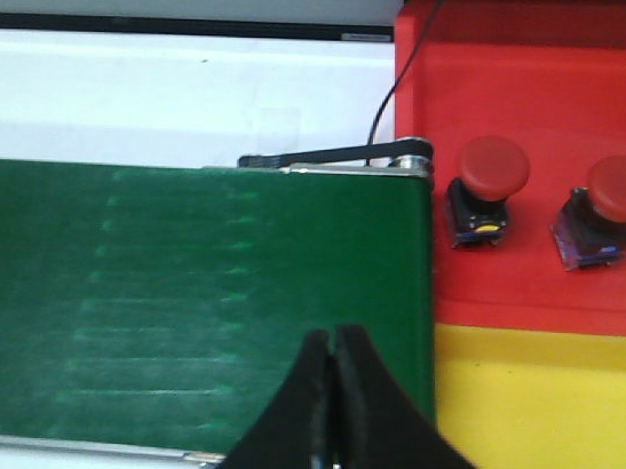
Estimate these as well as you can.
Distance of the spot at pixel x=116, y=66 from the lens (cm)? Roughly is fine. 44 centimetres
How far is the spot at pixel x=116, y=66 away from the spot at pixel x=407, y=419 (cm)? Roughly is fine. 43 centimetres
Is the spot at pixel x=121, y=272 or the spot at pixel x=407, y=419 the nearer one? the spot at pixel x=407, y=419
i need the depth for the spot at pixel x=278, y=188
[cm] Roughly is fine. 31 centimetres
What depth would a depth sensor at the camera report for the spot at pixel x=80, y=205 (cm)? Roughly is fine. 31 centimetres
From the camera, how far is the spot at pixel x=593, y=326 (cm)? Roughly is fine. 30 centimetres
